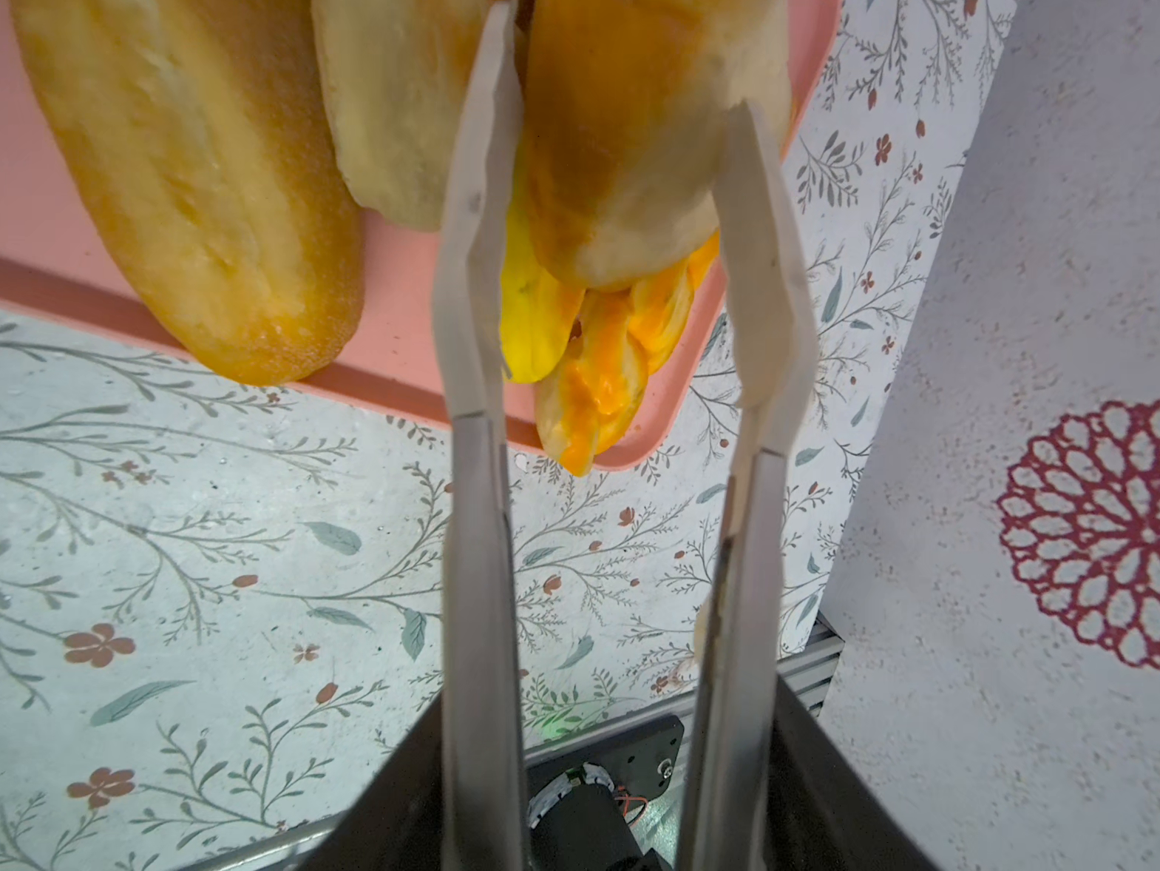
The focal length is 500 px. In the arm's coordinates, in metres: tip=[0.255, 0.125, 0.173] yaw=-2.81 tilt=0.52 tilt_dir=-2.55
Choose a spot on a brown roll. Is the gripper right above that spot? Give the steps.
Brown roll: at (628, 176)
Spot straight below the gripper: (612, 699)
Gap right in the image ≈ 0.039 m
Gap up in the image ≈ 0.091 m
Image right, in the arm's axes = (cos(yaw), sin(yaw)) = (cos(-2.81), sin(-2.81)) = (-0.946, -0.326)
Image up, in the arm's axes = (-sin(yaw), cos(yaw)) = (0.326, -0.946)
Move = gap right * image right + gap up * image up = 0.039 * (-0.946, -0.326) + 0.091 * (0.326, -0.946) = (-0.007, -0.099) m
New position = tip + move = (0.255, 0.125) + (-0.007, -0.099) = (0.248, 0.026) m
Distance to move = sqrt((-0.007)^2 + (-0.099)^2) = 0.099 m
Lined up (within 0.02 m)? 0.099 >= 0.02, so no
